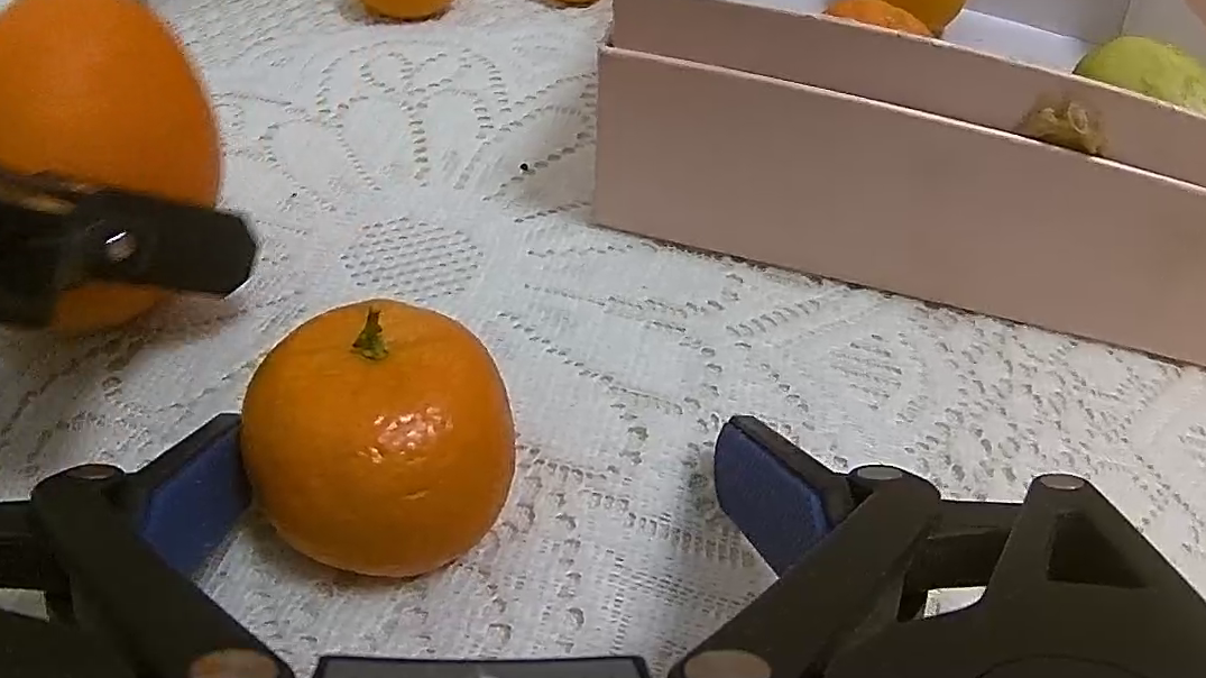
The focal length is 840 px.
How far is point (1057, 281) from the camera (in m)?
0.165
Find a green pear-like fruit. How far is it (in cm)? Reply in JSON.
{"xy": [1134, 61], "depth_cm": 17.7}
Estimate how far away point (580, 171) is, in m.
0.231
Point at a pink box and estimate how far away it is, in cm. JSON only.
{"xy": [761, 127], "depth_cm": 17.6}
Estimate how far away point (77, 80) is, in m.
0.151
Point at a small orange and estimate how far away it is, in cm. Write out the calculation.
Pixel: (374, 421)
Endpoints: (240, 438), (514, 438)
Span in pixels = 514 - 240 = 274 px
Real span ~ 4.4 cm
Depth = focal length * real span / span in pixels = 840 * 4.4 / 274 = 13.5 cm
